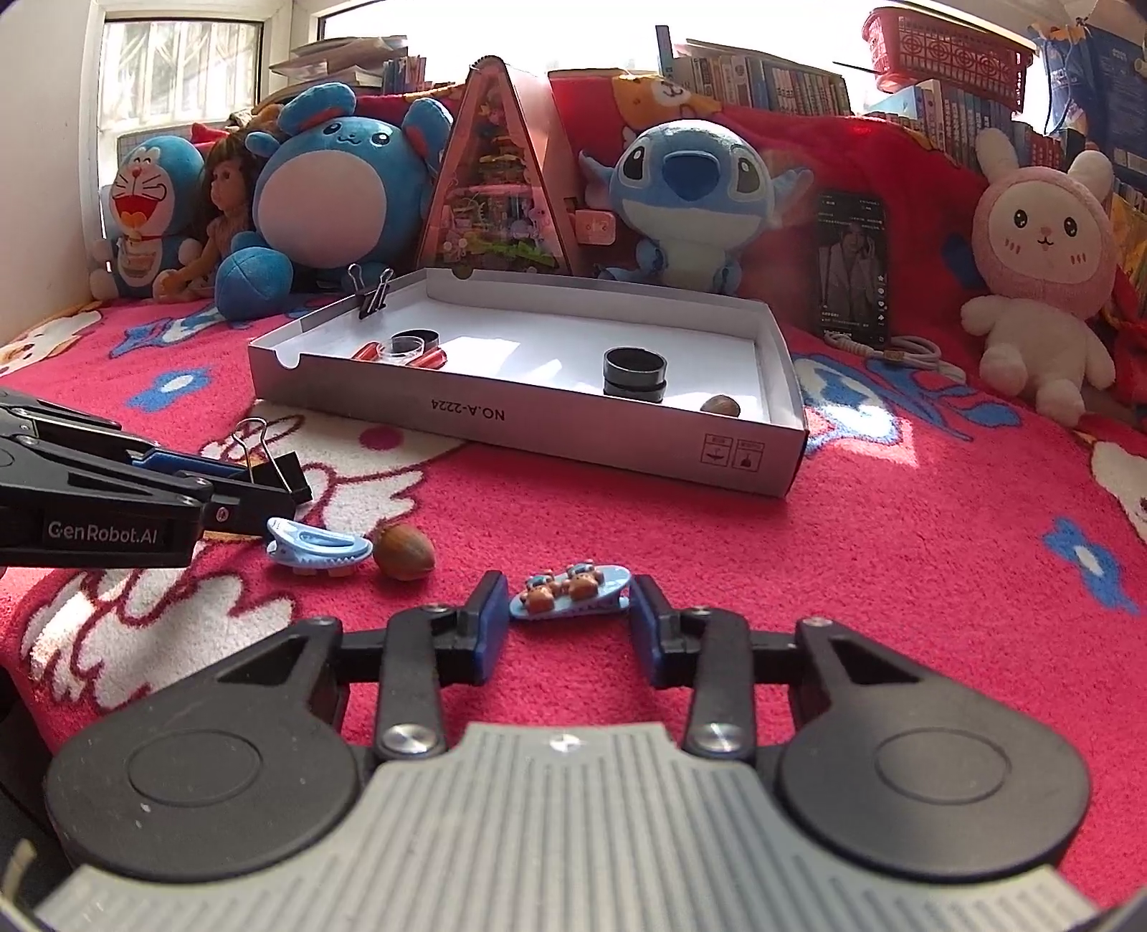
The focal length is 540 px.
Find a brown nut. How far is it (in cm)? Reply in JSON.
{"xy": [403, 551], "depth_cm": 17.2}
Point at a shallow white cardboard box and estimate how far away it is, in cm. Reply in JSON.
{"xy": [523, 341], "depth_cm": 37.4}
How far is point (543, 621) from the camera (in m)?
0.16
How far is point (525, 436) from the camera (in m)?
0.24
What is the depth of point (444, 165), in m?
0.45
